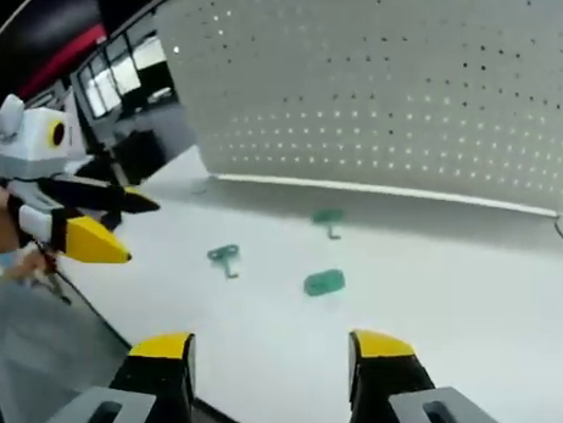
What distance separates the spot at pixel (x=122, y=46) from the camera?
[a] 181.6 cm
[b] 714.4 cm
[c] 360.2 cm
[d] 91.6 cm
[c] 360.2 cm
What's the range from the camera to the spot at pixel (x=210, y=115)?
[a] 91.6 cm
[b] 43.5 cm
[b] 43.5 cm
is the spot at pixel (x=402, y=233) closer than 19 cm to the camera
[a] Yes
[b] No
[b] No
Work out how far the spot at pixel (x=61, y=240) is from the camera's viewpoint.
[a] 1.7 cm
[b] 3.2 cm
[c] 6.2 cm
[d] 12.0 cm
[d] 12.0 cm
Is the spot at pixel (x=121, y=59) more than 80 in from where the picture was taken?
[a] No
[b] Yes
[b] Yes
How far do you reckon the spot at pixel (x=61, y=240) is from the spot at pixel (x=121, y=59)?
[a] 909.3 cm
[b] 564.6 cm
[b] 564.6 cm
